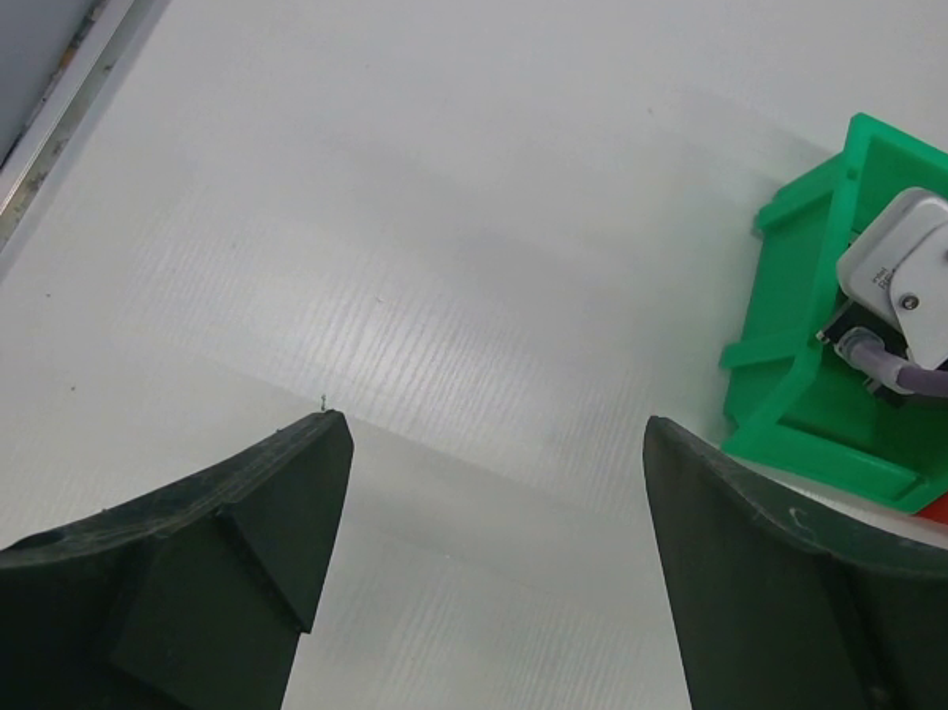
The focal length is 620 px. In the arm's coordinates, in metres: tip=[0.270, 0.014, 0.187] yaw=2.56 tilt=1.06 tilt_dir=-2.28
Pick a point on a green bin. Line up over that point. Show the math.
Green bin: pixel (800, 435)
Going straight down, the gripper lands at: (435, 437)
Error right in the picture ≈ 0.177 m
Error up in the picture ≈ 0.002 m
Picture right, in the arm's axes = (cos(yaw), sin(yaw)) = (cos(2.56), sin(2.56)) = (-0.836, 0.549)
Picture up, in the arm's axes = (-sin(yaw), cos(yaw)) = (-0.549, -0.836)
Move = error right * picture right + error up * picture up = 0.177 * (-0.836, 0.549) + 0.002 * (-0.549, -0.836) = (-0.149, 0.096) m
Target = tip + move = (0.270, 0.014) + (-0.149, 0.096) = (0.121, 0.110) m
Distance to move = sqrt((-0.149)^2 + 0.096^2) = 0.177 m
Lined up before the move (within 0.02 m)? 0.177 >= 0.02, so no
